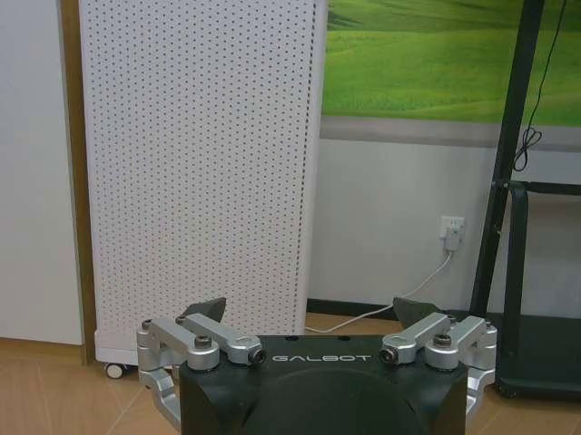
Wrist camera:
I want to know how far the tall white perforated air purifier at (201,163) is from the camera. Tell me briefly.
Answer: The range from the camera to the tall white perforated air purifier at (201,163) is 832mm.
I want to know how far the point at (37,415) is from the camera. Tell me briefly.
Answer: The range from the camera to the point at (37,415) is 839mm.
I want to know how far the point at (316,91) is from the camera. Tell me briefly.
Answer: The range from the camera to the point at (316,91) is 779mm.
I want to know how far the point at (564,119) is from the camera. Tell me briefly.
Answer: The range from the camera to the point at (564,119) is 1224mm.
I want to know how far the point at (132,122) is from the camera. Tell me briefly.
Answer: The range from the camera to the point at (132,122) is 823mm.
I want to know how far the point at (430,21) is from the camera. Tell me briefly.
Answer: The range from the camera to the point at (430,21) is 1195mm.
